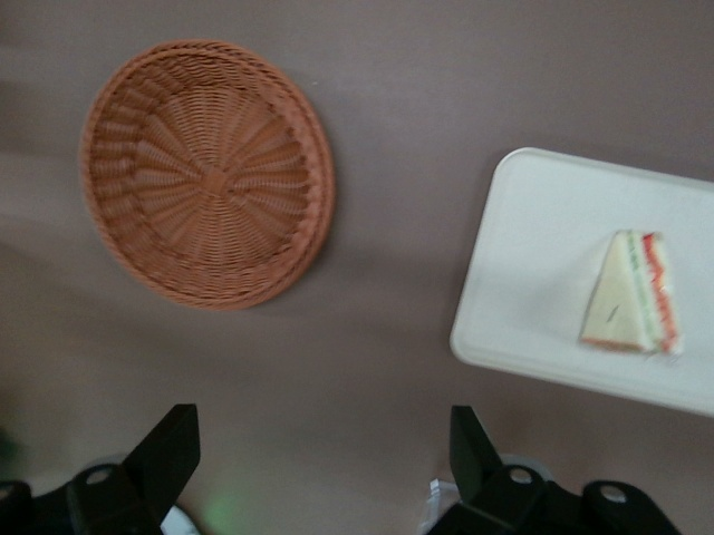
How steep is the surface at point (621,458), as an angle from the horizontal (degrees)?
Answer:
Approx. 0°.
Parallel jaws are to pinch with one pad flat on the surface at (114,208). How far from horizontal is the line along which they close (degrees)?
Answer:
Approx. 35°.
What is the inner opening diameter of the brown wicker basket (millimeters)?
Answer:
Approx. 274 mm.
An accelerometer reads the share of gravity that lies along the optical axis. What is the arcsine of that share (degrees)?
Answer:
Approx. 76°.
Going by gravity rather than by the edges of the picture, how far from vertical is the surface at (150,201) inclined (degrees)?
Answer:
Approx. 89°.
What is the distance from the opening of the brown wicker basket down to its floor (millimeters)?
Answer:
Approx. 45 mm.
